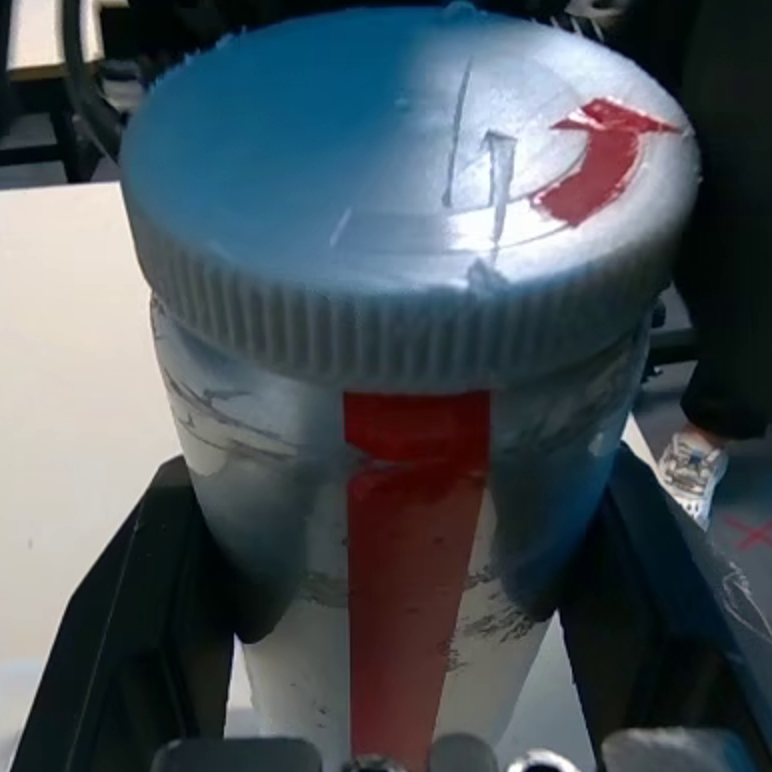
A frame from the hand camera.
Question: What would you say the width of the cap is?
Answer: 0.049 m.

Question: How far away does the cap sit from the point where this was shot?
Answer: 0.065 m.

